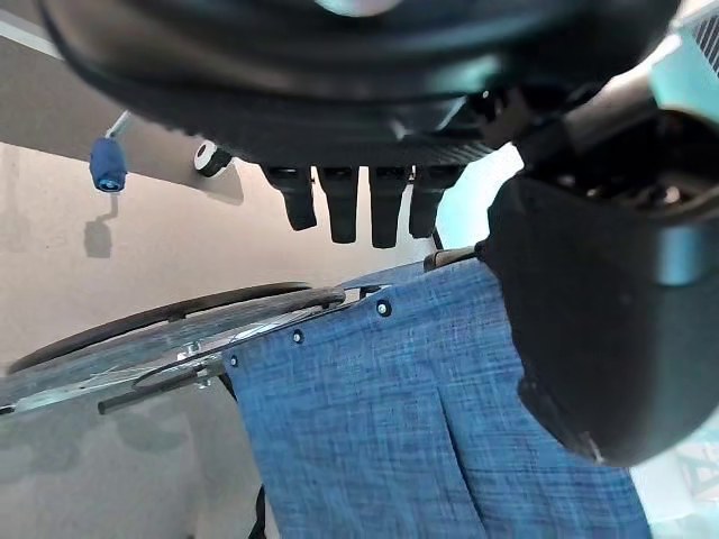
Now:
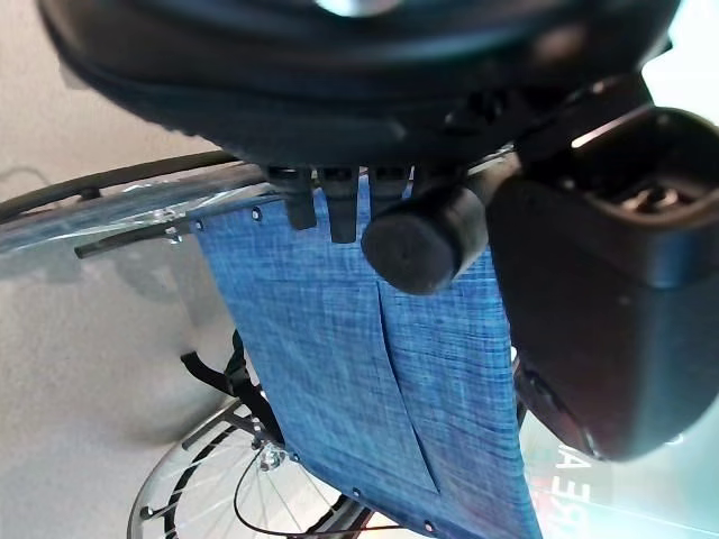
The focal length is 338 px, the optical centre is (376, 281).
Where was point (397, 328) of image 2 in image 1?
[470, 442]
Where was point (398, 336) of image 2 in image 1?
[473, 452]
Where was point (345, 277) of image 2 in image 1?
[399, 389]
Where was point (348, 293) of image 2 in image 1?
[405, 407]
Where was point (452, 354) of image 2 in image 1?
[549, 464]
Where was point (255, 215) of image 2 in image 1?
[296, 337]
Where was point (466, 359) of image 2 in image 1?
[570, 468]
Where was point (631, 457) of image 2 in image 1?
on the gripper
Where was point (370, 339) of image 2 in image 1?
[439, 464]
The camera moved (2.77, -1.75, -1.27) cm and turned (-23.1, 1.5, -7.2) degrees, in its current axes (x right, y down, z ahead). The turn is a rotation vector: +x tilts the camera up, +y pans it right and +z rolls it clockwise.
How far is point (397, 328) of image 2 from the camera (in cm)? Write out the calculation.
In image 1: (470, 442)
Lens distortion: small
Without the rotation = (470, 442) rotated by (23.1, -1.5, 7.2) degrees = (441, 303)
Shift in x = 441 − 397 = 44 px
Pixels from centre = 441 − 376 = 65 px
Depth = (focal length × move right − pixels from centre × move ahead) / shift = (338 × 2.77 − 65 × (-1.27)) / 44 = (936.26 − (-82.55)) / 44 = 1018.81 / 44 = 23.2 cm
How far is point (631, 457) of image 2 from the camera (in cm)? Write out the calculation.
In image 1: it moves with the camera, so can't triangulate
Estimated depth ≈ 6.9 cm
